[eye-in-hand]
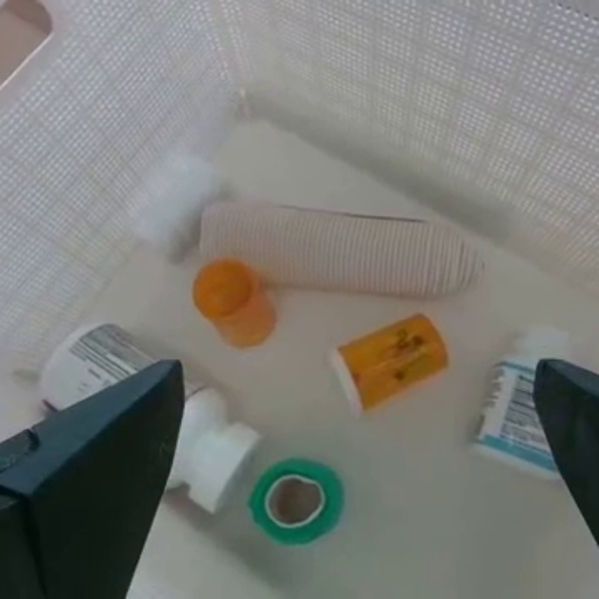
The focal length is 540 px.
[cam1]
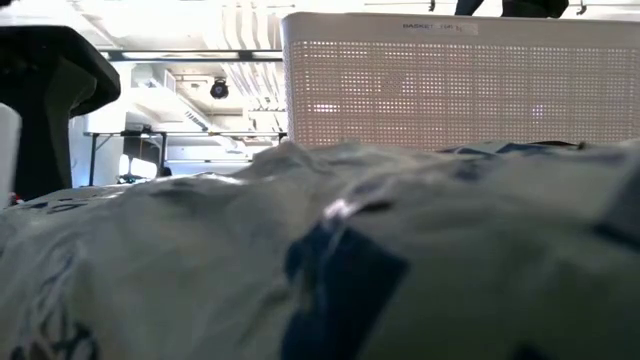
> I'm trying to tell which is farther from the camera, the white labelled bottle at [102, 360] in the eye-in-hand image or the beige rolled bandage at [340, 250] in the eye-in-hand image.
the beige rolled bandage
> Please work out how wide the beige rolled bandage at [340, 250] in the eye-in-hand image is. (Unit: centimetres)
~5.4 centimetres
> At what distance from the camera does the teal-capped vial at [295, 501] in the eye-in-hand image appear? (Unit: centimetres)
~32.1 centimetres
